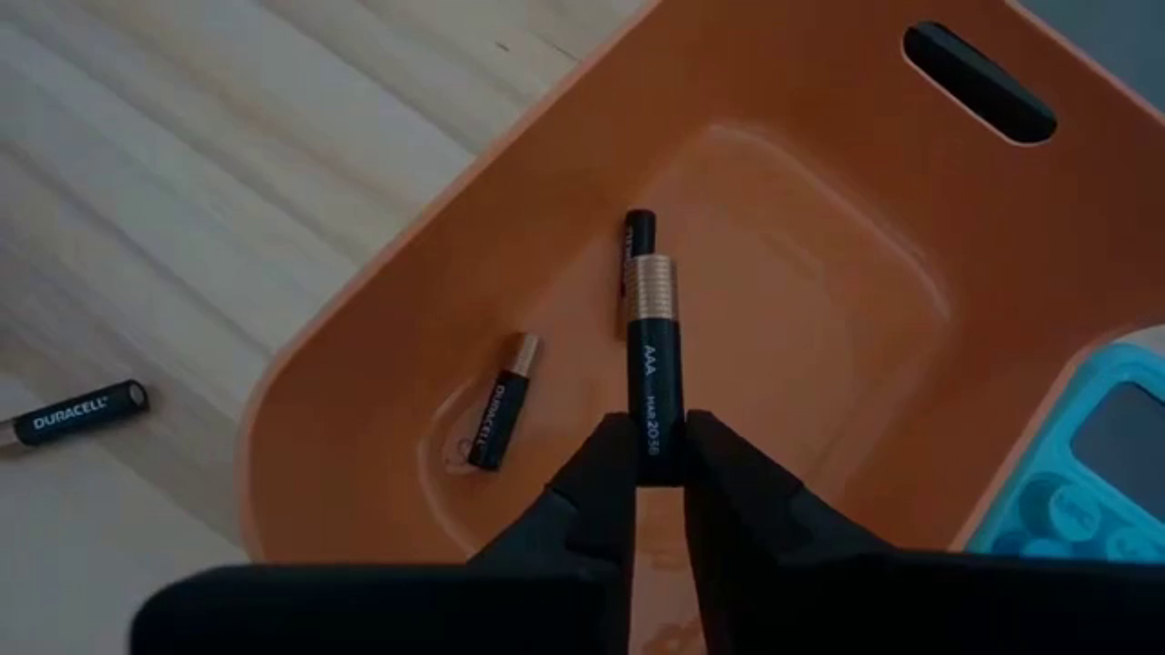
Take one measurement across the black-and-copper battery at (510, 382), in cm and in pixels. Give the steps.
True size ~ 4.2 cm
Edge pixels: (482, 468), (527, 334)
Apparent size = sqrt((527 - 482)**2 + (468 - 334)**2) = 141 px
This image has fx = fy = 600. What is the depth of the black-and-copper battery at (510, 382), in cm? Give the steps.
Depth = focal length * true size / apparent size = 600 * 4.2 / 141 = 17.9 cm
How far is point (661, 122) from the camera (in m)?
0.19
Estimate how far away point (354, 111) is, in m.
0.21
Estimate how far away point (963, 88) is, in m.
0.16
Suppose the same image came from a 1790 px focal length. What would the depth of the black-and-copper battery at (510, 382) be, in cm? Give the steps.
Depth = focal length * true size / apparent size = 1790 * 4.2 / 141 = 53.3 cm
